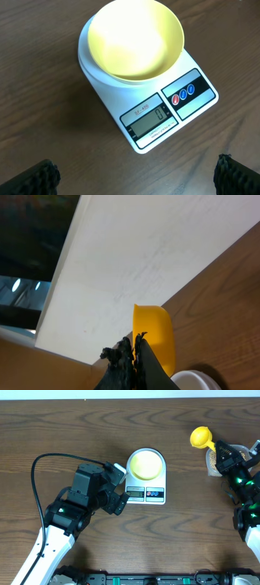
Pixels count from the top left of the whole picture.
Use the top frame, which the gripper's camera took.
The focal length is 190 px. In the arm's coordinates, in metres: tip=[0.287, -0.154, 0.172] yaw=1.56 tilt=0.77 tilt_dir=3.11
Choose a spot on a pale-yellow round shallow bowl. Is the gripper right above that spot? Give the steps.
Pale-yellow round shallow bowl: at (132, 39)
Spot straight below the gripper: (132, 165)
Offset right in the image ≈ -0.003 m
Offset up in the image ≈ 0.177 m
Image right, in the arm's axes = (cos(yaw), sin(yaw)) = (cos(1.56), sin(1.56)) = (0.011, 1.000)
Image up, in the arm's axes = (-sin(yaw), cos(yaw)) = (-1.000, 0.011)
Move = offset right · image right + offset up · image up = -0.003 · (0.011, 1.000) + 0.177 · (-1.000, 0.011) = (-0.177, -0.001) m
Target = tip + move = (0.287, -0.154) + (-0.177, -0.001) = (0.110, -0.155) m
Length of the move = √((-0.177)² + (-0.001)²) = 0.177 m
Lined up (within 0.02 m)? 0.177 ≥ 0.02, so no
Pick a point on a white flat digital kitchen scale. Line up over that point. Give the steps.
White flat digital kitchen scale: at (107, 94)
Spot straight below the gripper: (132, 165)
Offset right in the image ≈ -0.039 m
Offset up in the image ≈ 0.099 m
Image right, in the arm's axes = (cos(yaw), sin(yaw)) = (cos(1.56), sin(1.56)) = (0.011, 1.000)
Image up, in the arm's axes = (-sin(yaw), cos(yaw)) = (-1.000, 0.011)
Move = offset right · image right + offset up · image up = -0.039 · (0.011, 1.000) + 0.099 · (-1.000, 0.011) = (-0.099, -0.038) m
Target = tip + move = (0.287, -0.154) + (-0.099, -0.038) = (0.188, -0.192) m
Length of the move = √((-0.099)² + (-0.038)²) = 0.106 m
Lined up before moving (within 0.02 m)? 0.106 ≥ 0.02, so no
